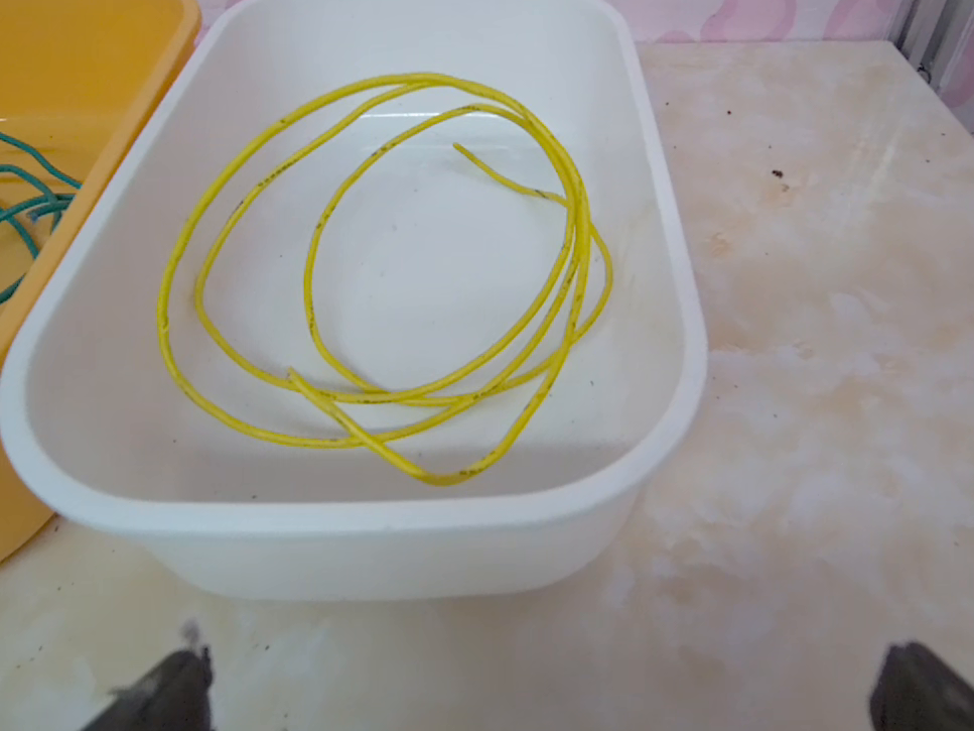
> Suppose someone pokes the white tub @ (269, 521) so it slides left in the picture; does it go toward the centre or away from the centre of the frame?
away from the centre
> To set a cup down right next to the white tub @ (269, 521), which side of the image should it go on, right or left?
left
